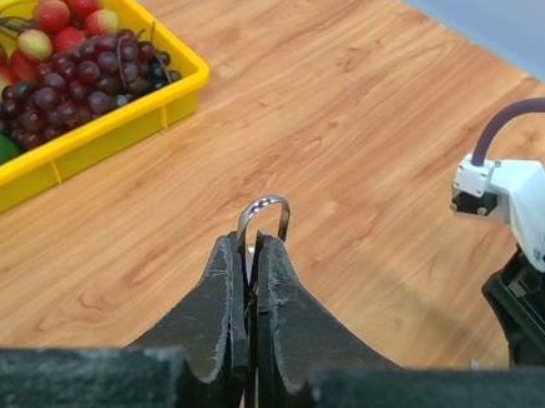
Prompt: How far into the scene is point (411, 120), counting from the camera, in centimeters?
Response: 62.9 cm

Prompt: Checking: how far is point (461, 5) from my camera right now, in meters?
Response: 0.784 m

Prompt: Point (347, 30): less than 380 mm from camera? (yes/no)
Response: No

